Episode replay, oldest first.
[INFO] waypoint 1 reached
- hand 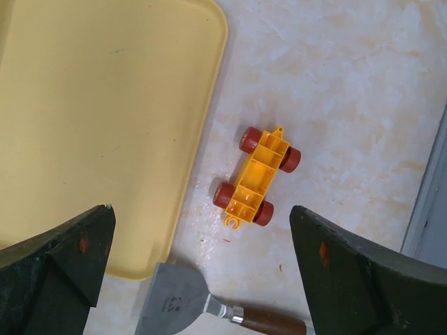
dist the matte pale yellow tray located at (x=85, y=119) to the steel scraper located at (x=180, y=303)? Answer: Approx. 0.222 m.
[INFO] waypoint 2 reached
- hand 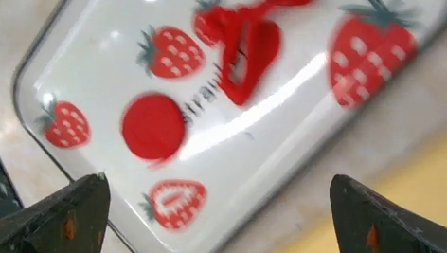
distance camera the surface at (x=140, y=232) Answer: Approx. 0.396 m.
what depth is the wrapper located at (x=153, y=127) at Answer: Approx. 0.374 m.
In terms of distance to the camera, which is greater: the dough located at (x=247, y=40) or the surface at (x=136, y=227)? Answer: The surface at (x=136, y=227).
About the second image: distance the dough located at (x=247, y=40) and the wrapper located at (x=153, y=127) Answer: Approx. 0.118 m.
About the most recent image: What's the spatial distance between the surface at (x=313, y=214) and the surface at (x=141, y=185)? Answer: Approx. 0.160 m.
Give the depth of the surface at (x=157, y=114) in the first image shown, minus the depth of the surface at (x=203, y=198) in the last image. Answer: -0.048 m.
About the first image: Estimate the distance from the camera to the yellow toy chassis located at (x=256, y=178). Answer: Approx. 0.325 m.
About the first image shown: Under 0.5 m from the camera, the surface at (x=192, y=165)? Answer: Yep.
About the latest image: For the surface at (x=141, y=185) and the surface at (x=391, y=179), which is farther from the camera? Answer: The surface at (x=141, y=185).
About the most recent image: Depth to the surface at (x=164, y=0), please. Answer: Approx. 0.361 m.
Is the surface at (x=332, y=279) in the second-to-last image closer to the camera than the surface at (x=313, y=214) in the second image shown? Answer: Yep.
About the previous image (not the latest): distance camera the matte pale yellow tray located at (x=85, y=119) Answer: Approx. 0.306 m.
